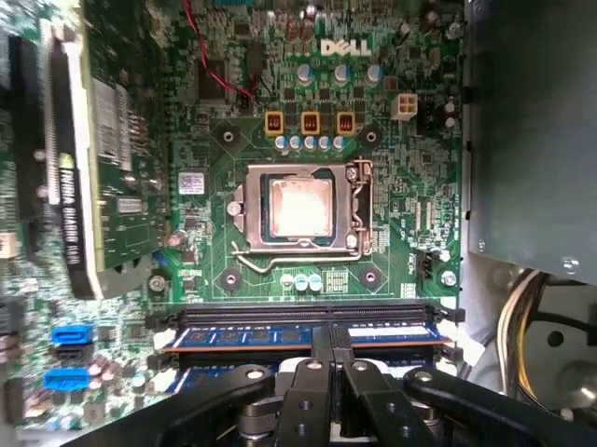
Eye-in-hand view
* **the surface at 173,402 vs the surface at 292,76 nearer:** The surface at 173,402.
* **the surface at 175,355 camera range:** 0.181 meters.
* **3D dist the surface at 448,95 to the surface at 292,76:** 0.083 meters.
* **the surface at 260,338 range from camera:** 0.185 meters.
